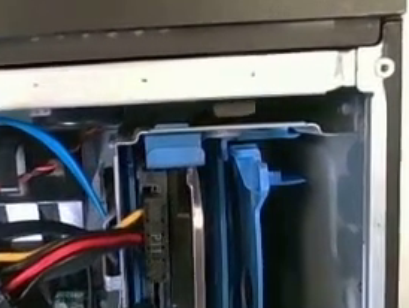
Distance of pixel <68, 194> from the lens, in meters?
0.219 meters.
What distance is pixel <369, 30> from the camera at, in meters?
0.160 meters or so.
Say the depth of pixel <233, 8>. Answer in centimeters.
Somewhere near 15.3 centimeters.
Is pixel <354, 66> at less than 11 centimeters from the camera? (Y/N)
N
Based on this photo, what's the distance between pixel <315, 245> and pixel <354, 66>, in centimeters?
Roughly 7.6 centimeters in a straight line.
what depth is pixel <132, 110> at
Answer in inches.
Roughly 6.8 inches.
